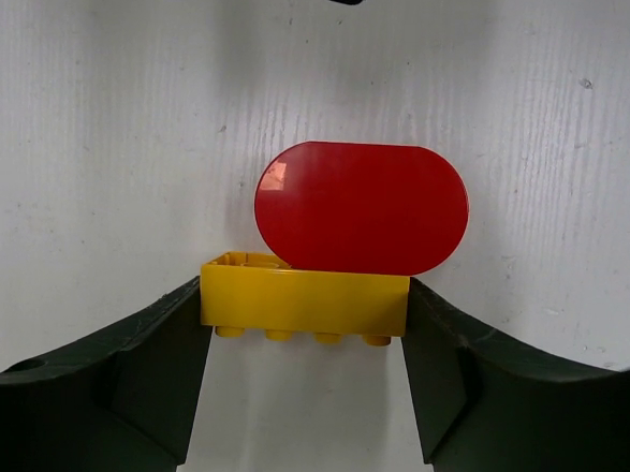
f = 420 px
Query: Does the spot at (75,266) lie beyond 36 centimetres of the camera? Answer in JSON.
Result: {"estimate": false}
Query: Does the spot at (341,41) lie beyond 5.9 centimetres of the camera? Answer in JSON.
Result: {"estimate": true}
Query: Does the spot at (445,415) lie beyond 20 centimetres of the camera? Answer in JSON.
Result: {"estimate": false}
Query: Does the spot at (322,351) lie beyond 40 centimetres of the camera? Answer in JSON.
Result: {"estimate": false}
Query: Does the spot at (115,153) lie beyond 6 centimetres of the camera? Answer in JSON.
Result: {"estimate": true}
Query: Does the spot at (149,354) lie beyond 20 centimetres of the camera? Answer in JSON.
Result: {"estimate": false}
